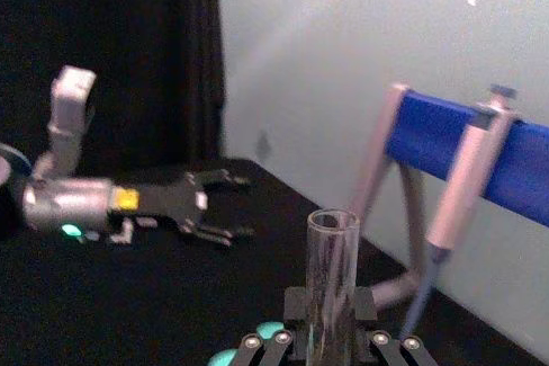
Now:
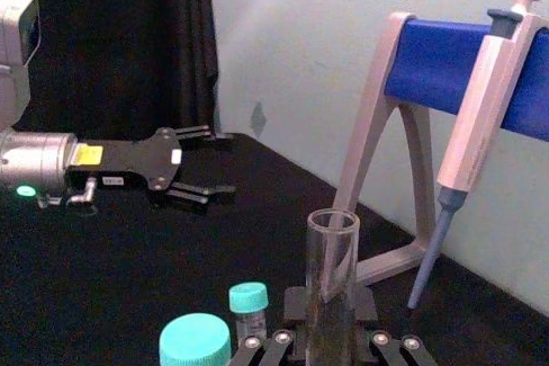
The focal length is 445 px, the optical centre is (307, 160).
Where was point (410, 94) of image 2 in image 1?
[407, 157]
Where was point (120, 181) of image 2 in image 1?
[154, 223]
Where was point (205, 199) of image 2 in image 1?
[228, 241]
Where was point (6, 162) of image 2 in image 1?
[56, 205]
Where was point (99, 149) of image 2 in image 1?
[136, 194]
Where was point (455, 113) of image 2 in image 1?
[444, 179]
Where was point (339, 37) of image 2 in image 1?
[342, 84]
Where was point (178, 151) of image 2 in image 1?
[203, 196]
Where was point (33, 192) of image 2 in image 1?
[78, 231]
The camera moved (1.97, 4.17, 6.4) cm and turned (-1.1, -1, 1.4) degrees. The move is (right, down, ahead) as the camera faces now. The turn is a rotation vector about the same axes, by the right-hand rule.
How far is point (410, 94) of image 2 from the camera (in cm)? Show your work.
Match in image 1: (407, 157)
Lens distortion: small
Without the rotation = (407, 157) rotated by (1.1, 1, -1.4) degrees = (415, 146)
Shift in y = 146 - 94 = 52 px
Pixels from centre = 146 - 160 = -14 px
Depth = (focal length * move down - pixels from centre * move ahead) / shift = (445 * 4.17 - (-14) * 6.4) / 52 = (1855.65 - (-89.6)) / 52 = 1945.25 / 52 = 37.4 cm
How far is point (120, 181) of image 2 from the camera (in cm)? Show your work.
Match in image 1: (154, 223)
Lens distortion: small
Without the rotation = (154, 223) rotated by (1.1, 1, -1.4) degrees = (164, 218)
Shift in x = 164 - 120 = 44 px
Pixels from centre = 164 - 307 = -143 px
Depth = (focal length * move right - pixels from centre * move ahead) / shift = (445 * 1.97 - (-143) * 6.4) / 44 = (876.65 - (-915.2)) / 44 = 1791.85 / 44 = 40.7 cm
